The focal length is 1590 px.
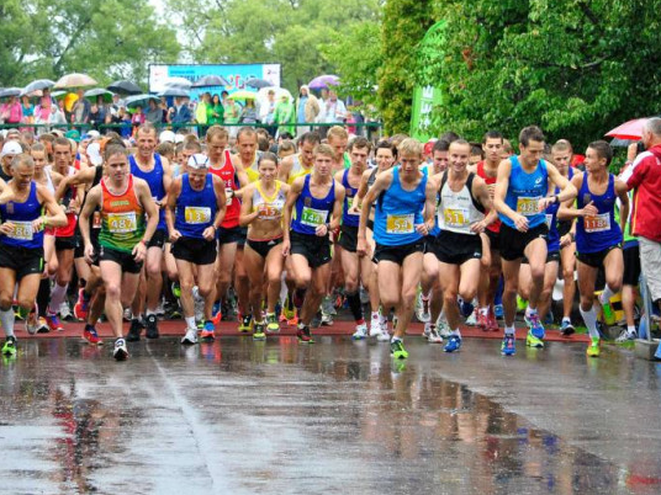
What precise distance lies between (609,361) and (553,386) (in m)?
2.37

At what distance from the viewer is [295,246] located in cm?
1634

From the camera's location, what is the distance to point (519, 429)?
33.3 feet

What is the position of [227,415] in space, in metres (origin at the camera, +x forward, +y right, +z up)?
(10.51, -0.68, -1.12)

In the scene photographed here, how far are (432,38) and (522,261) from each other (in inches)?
492

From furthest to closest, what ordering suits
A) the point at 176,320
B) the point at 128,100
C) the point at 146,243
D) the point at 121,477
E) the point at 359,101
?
1. the point at 359,101
2. the point at 128,100
3. the point at 176,320
4. the point at 146,243
5. the point at 121,477

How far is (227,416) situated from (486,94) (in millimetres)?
14670

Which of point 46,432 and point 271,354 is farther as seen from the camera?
point 271,354

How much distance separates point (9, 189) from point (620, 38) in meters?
11.2

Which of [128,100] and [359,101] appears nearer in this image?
[128,100]

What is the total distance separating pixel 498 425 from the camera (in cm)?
1030

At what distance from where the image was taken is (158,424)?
10.1m

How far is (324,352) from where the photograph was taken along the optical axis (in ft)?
49.5

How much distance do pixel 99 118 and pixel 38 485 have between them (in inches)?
1023

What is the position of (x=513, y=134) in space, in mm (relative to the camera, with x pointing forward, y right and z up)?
(25111, 2897, 1786)

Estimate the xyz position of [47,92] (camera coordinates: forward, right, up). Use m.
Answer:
(34.20, -6.13, 3.35)

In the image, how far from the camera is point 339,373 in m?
13.2

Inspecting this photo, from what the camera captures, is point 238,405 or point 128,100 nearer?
point 238,405

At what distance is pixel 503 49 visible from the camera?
23.9m

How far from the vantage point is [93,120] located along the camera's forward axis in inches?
1317

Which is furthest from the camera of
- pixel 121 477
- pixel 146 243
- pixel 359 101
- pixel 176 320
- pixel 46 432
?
pixel 359 101

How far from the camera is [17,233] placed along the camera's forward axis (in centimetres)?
1478

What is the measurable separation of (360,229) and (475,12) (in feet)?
33.9
